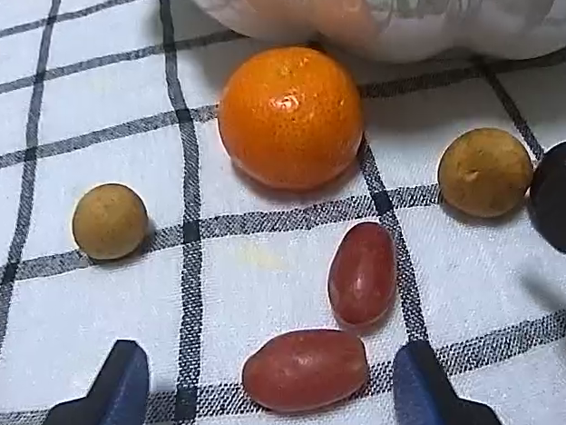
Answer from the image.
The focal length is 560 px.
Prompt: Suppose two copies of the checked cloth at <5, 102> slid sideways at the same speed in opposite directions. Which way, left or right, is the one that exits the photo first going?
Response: Left.

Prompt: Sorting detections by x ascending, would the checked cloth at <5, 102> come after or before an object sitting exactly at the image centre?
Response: Before.

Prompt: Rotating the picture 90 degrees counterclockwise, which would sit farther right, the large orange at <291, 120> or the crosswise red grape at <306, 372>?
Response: The crosswise red grape.

